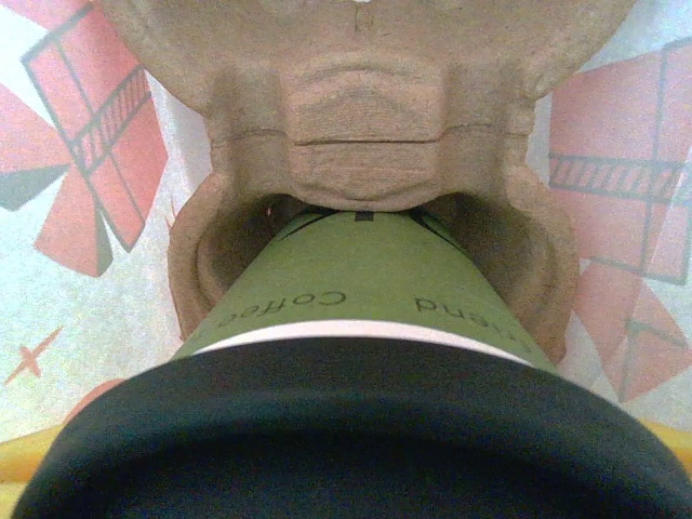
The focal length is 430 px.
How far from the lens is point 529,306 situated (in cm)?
11.0

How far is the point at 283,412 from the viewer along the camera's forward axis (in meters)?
0.046

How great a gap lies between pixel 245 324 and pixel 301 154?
0.146 feet

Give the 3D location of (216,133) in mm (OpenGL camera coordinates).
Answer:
(-27, 27, -91)

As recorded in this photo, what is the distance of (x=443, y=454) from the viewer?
0.157 ft

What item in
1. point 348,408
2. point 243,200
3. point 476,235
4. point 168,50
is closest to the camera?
point 348,408

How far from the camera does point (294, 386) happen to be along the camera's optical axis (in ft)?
0.152

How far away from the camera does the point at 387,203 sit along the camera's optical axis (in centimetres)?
10.0

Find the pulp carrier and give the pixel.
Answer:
(368, 119)

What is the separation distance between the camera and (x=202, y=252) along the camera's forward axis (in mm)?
109

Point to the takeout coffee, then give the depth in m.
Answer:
(357, 276), 0.070 m

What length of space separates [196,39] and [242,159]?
0.084ft

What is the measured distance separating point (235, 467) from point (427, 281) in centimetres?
4.1

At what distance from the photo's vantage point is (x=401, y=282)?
0.069m

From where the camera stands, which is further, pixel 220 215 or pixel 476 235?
pixel 476 235

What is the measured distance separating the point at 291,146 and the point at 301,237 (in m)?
0.020

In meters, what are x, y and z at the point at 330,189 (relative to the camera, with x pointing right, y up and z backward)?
(-0.002, 0.016, -0.097)

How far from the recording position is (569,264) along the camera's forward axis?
0.332ft

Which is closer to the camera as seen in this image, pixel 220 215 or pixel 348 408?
pixel 348 408
